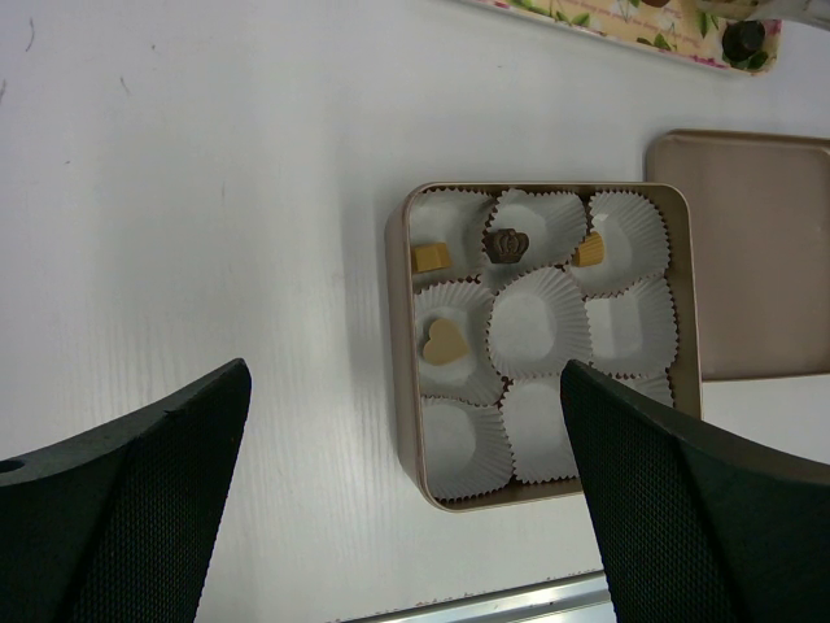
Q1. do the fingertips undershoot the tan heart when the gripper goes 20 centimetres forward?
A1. No

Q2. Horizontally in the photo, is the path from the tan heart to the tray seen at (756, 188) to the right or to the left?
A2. Right

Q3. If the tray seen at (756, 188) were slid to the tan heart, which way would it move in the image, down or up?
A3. Down

